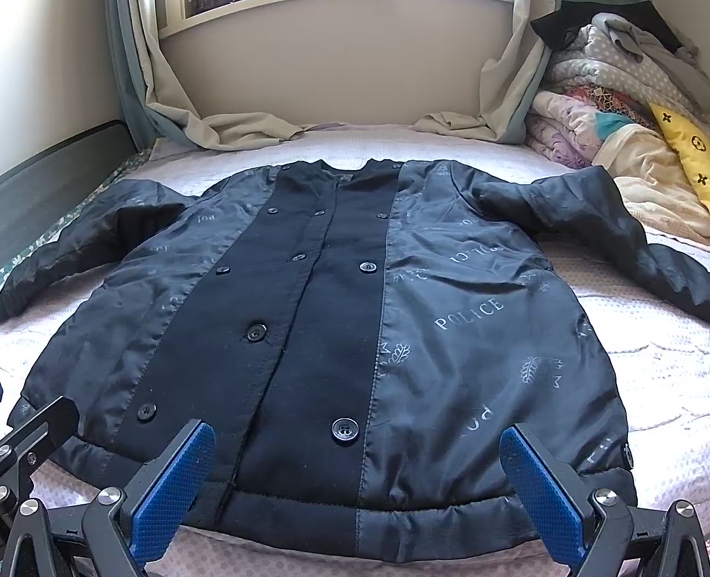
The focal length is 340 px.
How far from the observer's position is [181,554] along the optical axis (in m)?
0.12

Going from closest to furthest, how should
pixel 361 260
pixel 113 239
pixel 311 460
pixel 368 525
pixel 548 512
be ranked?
1. pixel 548 512
2. pixel 368 525
3. pixel 311 460
4. pixel 361 260
5. pixel 113 239

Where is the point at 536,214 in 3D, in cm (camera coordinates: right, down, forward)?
(18.7, -8.2, 31.0)

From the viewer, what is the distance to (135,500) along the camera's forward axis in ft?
0.19

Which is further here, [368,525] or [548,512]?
[368,525]

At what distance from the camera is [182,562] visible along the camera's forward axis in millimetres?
113

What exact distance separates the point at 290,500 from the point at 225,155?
37.19 inches

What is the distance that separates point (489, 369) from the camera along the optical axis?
0.18 m

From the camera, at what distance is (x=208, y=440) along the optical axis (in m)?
0.10

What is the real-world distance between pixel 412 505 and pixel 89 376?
0.24 meters

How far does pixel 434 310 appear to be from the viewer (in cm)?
23.8

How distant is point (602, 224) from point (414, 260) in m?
0.21

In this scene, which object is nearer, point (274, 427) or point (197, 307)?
point (274, 427)

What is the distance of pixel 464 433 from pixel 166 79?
4.072 feet

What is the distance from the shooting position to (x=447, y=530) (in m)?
0.12

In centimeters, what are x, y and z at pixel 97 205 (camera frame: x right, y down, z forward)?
(-38.6, -14.0, 39.2)

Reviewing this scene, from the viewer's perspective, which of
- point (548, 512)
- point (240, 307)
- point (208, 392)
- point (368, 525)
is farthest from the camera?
point (240, 307)

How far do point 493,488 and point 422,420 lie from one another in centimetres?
5.2

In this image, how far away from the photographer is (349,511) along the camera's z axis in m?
0.13

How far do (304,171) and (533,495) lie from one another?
0.56 m

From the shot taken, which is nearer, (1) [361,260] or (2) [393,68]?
(1) [361,260]

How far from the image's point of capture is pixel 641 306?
243 mm

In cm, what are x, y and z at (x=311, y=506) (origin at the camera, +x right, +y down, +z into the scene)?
(-2.1, 10.1, 13.3)
